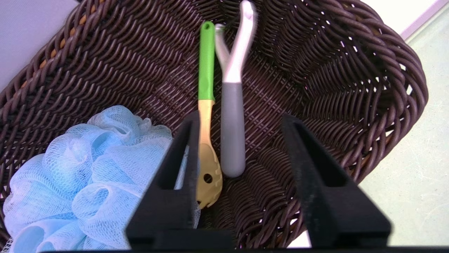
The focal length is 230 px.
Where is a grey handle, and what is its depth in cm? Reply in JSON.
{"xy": [233, 120], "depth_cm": 18.8}
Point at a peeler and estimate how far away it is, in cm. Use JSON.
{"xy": [234, 144], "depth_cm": 18.6}
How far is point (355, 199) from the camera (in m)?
0.081
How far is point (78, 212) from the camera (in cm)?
13.1
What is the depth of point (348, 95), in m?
0.151
